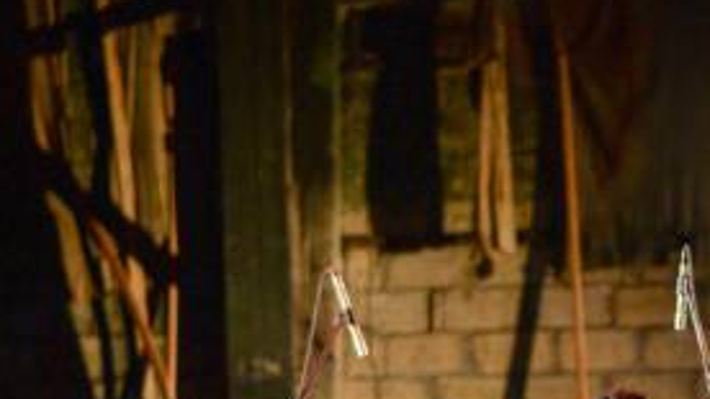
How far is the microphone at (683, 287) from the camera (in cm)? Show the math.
Opposite edges: (686, 243), (683, 331)
Physical size across the view ≈ 30.3 cm
Apparent size = √((686 - 683)² + (331 - 243)²) = 88 px
Focal length ≈ 2430 px
Distance = focal length × physical size / apparent size = 2430 × 30.3 / 88 = 836.7 cm
